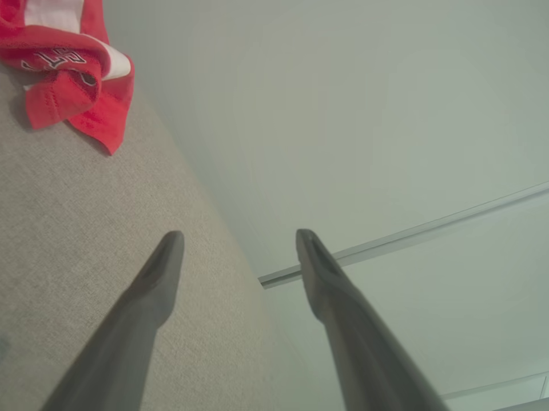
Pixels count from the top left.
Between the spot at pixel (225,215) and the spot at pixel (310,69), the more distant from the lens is the spot at pixel (225,215).
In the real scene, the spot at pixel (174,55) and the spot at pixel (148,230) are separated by 51.4cm, point to point.
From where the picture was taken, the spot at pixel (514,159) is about 77.1cm away.
